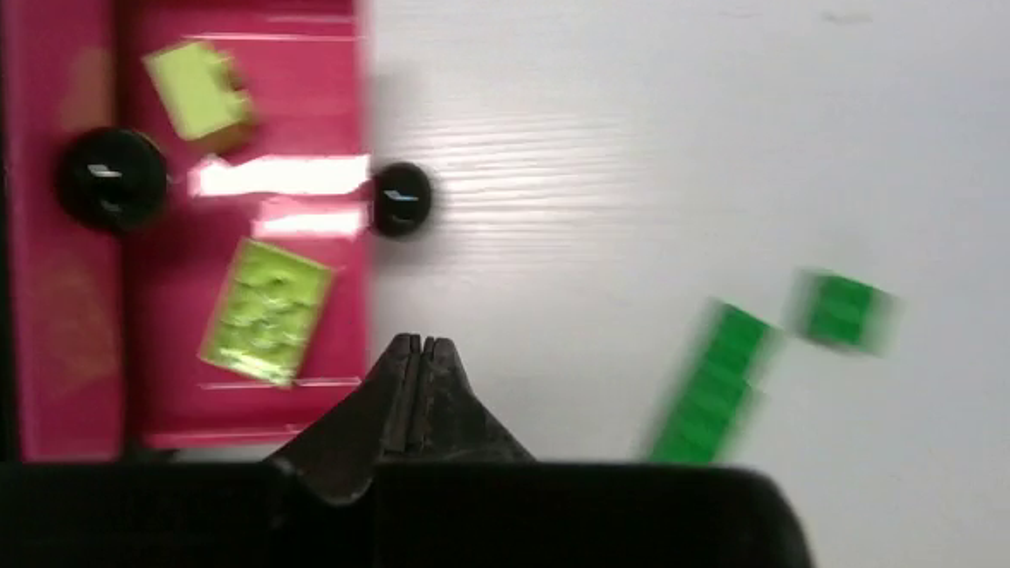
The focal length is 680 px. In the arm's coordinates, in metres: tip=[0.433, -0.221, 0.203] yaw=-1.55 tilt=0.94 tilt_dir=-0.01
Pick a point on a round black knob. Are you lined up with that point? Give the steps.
Round black knob: pixel (112, 170)
Spot straight below the gripper: (424, 329)
Gap right in the picture ≈ -0.083 m
Gap up in the picture ≈ 0.046 m
Picture right, in the arm's axes = (cos(yaw), sin(yaw)) = (cos(-1.55), sin(-1.55)) = (0.021, -1.000)
Picture up, in the arm's axes = (-sin(yaw), cos(yaw)) = (1.000, 0.021)
Move = gap right · picture right + gap up · picture up = -0.083 · (0.021, -1.000) + 0.046 · (1.000, 0.021) = (0.044, 0.084) m
New position = tip + move = (0.433, -0.221) + (0.044, 0.084) = (0.477, -0.137) m
Distance to move = √(0.044² + 0.084²) = 0.095 m
Lined up (within 0.02 m)? 0.095 ≥ 0.02, so no
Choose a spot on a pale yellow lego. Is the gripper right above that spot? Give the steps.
Pale yellow lego: pixel (211, 114)
Spot straight below the gripper: (424, 329)
Gap right in the picture ≈ -0.074 m
Gap up in the picture ≈ 0.078 m
Picture right, in the arm's axes = (cos(yaw), sin(yaw)) = (cos(-1.55), sin(-1.55)) = (0.021, -1.000)
Picture up, in the arm's axes = (-sin(yaw), cos(yaw)) = (1.000, 0.021)
Move = gap right · picture right + gap up · picture up = -0.074 · (0.021, -1.000) + 0.078 · (1.000, 0.021) = (0.076, 0.076) m
New position = tip + move = (0.433, -0.221) + (0.076, 0.076) = (0.509, -0.145) m
Distance to move = √(0.076² + 0.076²) = 0.107 m
Lined up (within 0.02 m)? 0.107 ≥ 0.02, so no
